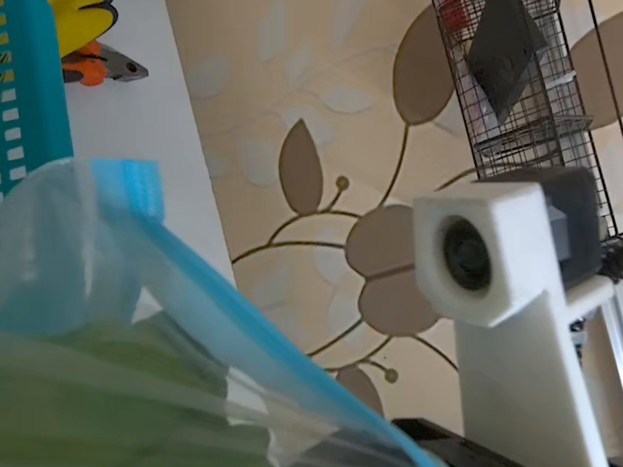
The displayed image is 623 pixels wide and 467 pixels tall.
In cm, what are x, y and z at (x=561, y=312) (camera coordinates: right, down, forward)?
(6.5, 2.0, 13.0)

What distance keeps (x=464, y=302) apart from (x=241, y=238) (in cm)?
61.2

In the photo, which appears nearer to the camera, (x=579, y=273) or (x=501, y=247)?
(x=501, y=247)

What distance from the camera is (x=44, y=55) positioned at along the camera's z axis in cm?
35.0

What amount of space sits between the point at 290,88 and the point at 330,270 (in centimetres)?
21.9

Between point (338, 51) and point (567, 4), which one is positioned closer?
point (567, 4)

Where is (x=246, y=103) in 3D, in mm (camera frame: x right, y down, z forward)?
(-74, -155, 723)

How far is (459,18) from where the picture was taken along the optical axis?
482 millimetres

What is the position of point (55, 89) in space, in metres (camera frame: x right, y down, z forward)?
(-0.138, -0.077, 0.349)

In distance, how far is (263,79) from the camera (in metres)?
0.712

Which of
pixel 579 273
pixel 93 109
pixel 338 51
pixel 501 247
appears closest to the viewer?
pixel 501 247

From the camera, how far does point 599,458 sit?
0.133 m

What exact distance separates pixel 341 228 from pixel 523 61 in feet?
1.039

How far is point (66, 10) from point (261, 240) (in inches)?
12.86

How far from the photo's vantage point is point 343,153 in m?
0.676

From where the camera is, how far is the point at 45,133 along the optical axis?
0.340 metres

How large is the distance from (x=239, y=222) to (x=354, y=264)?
0.159 m

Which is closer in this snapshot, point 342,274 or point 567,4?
point 567,4

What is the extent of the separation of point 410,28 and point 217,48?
25.2 centimetres

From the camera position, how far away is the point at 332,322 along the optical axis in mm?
694

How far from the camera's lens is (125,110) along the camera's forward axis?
562mm

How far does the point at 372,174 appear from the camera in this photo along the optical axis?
2.173 feet

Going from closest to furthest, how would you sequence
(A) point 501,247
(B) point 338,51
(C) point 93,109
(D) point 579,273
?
(A) point 501,247 → (D) point 579,273 → (C) point 93,109 → (B) point 338,51
